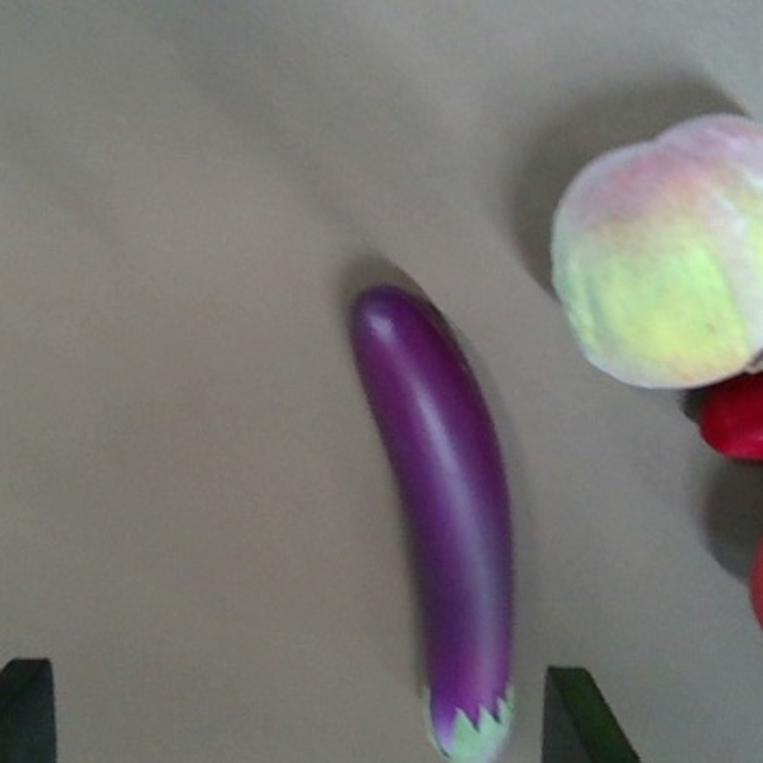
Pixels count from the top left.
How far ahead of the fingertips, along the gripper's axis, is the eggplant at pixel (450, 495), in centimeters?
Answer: 13.8 centimeters
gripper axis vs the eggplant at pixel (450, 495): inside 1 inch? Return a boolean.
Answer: false
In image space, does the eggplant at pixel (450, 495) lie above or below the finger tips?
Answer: above
